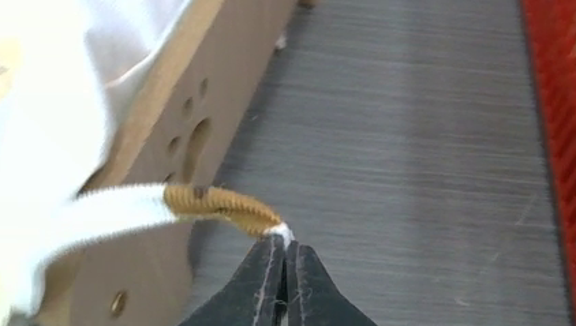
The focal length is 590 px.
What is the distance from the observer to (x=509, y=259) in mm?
361

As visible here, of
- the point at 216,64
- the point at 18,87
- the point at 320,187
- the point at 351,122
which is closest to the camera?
the point at 18,87

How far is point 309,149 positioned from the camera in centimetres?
40.1

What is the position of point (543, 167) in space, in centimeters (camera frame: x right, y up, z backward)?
(17.4, -0.3, -39.8)

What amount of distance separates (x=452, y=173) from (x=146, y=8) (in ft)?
0.78

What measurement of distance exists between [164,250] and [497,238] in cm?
21.0

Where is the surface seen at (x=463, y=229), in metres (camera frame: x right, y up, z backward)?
(0.111, -0.043, -0.371)

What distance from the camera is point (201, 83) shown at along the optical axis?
26.4 cm

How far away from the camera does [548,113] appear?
0.40m

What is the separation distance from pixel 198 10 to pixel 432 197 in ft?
0.66

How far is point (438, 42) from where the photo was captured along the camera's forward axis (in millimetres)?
458

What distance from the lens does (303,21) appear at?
0.47 m

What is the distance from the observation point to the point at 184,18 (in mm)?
254

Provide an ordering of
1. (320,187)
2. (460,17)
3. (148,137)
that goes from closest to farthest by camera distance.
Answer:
(148,137) < (320,187) < (460,17)

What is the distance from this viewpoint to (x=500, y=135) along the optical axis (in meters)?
0.41

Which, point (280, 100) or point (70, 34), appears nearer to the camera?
point (70, 34)

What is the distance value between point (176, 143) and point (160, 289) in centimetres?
7.8

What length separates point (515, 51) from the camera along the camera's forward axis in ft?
1.49

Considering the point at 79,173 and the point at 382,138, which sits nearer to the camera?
the point at 79,173

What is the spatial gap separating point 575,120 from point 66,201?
291mm

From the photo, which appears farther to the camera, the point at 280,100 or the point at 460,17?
the point at 460,17

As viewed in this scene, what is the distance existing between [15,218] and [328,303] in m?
0.14

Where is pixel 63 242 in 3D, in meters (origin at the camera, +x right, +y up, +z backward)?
(-0.070, -0.025, -0.182)
